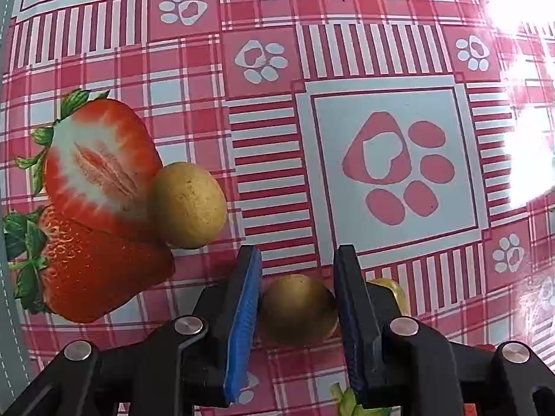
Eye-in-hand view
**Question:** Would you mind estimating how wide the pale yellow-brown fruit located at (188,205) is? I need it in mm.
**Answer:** 23 millimetres

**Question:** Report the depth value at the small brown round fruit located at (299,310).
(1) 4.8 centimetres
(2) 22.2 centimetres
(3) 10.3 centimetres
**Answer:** (3)

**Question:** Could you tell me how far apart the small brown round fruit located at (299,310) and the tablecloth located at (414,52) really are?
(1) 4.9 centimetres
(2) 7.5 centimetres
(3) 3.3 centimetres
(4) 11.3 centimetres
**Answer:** (4)

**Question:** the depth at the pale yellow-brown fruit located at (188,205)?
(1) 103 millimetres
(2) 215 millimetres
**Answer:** (1)

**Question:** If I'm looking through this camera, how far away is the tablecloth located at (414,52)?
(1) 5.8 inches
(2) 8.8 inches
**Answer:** (1)

